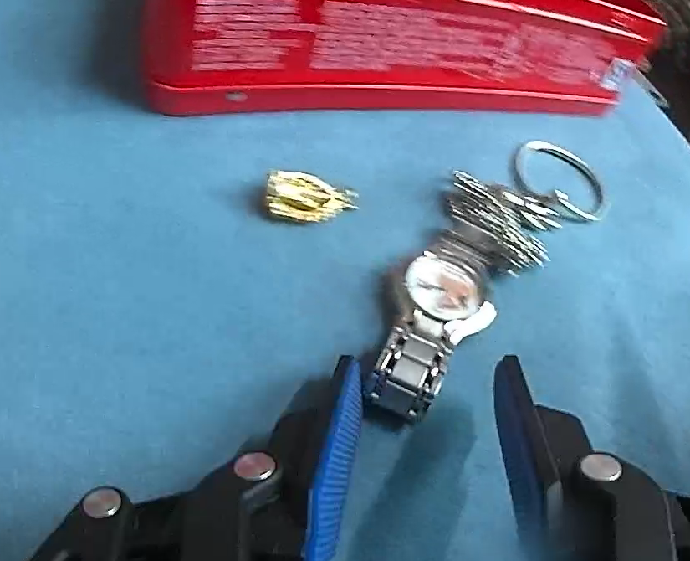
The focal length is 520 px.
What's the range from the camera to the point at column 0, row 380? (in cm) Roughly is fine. 11 cm
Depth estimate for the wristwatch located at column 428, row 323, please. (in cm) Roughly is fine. 14 cm
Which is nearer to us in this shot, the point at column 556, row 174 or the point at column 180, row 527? the point at column 180, row 527
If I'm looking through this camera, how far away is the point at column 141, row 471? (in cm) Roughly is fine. 11 cm
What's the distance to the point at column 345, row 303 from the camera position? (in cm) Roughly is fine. 15 cm
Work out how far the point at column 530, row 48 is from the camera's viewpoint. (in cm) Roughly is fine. 20 cm
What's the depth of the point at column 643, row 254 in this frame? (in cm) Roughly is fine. 19 cm
